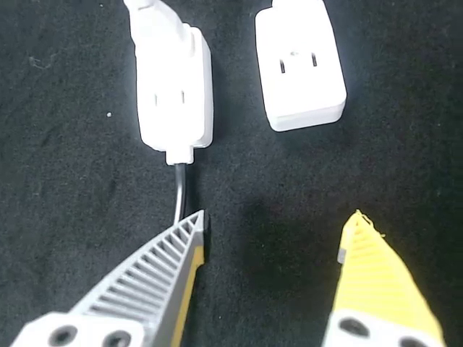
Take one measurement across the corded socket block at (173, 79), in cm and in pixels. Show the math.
Physical size ≈ 3.2 cm
Opposite edges: (136, 84), (211, 75)
Size in the image = √((211 − 136)² + (84 − 75)²) = 76 px
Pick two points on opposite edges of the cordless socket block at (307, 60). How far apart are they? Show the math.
Physical size ≈ 2.9 cm
Opposite edges: (259, 68), (338, 56)
Size in the image = √((338 − 259)² + (68 − 56)²) = 80 px
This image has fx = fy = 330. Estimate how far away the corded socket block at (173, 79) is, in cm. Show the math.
Depth = focal length × physical size ÷ size in the image = 330 × 3.2 ÷ 76 = 13.9 cm
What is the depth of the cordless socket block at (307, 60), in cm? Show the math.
Depth = focal length × physical size ÷ size in the image = 330 × 2.9 ÷ 80 = 12.0 cm
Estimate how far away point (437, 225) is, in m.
0.128
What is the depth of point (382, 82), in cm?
13.9
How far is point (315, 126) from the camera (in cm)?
14.1
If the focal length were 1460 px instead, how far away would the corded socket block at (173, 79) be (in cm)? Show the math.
Depth = focal length × physical size ÷ size in the image = 1460 × 3.2 ÷ 76 = 61.5 cm
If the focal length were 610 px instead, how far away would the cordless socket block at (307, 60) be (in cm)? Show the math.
Depth = focal length × physical size ÷ size in the image = 610 × 2.9 ÷ 80 = 22.1 cm
